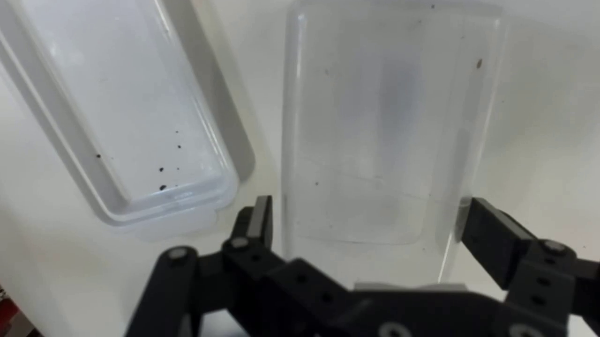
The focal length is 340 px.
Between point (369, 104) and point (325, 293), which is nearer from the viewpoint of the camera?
point (325, 293)

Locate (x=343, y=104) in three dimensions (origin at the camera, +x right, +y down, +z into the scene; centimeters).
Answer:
(2.4, -3.7, 19.5)

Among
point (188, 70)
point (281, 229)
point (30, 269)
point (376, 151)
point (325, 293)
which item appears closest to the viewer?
point (325, 293)

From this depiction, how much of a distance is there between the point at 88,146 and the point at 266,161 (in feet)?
0.367

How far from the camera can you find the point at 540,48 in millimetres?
171

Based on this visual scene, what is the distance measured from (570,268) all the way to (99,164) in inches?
9.51

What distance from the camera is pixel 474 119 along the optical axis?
0.629 feet

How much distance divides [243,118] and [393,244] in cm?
12.7

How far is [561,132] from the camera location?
0.187 metres

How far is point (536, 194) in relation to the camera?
0.202 m

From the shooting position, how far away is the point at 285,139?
0.679 ft

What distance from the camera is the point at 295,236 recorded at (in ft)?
0.764

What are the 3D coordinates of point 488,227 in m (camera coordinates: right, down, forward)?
(0.075, 0.023, 0.139)

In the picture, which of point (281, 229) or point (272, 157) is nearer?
point (272, 157)

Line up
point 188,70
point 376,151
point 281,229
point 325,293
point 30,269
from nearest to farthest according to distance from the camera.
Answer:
1. point 325,293
2. point 188,70
3. point 376,151
4. point 281,229
5. point 30,269

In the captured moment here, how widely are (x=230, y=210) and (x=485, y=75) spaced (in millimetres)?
169

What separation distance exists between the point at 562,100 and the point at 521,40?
40 mm

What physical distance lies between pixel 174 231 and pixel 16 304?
0.619 feet

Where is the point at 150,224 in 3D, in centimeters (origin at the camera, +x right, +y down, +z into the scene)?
(-9.6, 3.5, 21.8)

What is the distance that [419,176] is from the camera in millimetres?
209

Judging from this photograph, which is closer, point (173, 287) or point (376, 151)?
point (173, 287)

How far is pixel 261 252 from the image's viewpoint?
0.111 m

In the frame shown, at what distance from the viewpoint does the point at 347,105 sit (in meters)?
0.195
